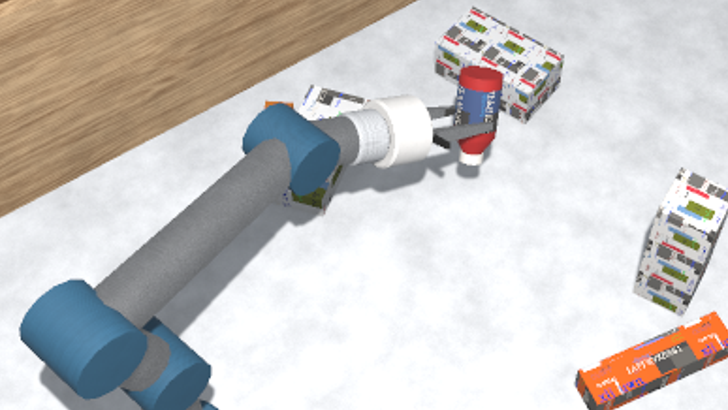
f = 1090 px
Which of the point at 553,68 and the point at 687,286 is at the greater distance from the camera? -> the point at 553,68
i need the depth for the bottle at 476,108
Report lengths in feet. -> The camera is 4.3 ft from the bottle at 476,108.
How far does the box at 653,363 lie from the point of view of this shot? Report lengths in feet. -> 4.2 ft from the camera.
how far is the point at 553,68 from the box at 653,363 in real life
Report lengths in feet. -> ~1.5 ft
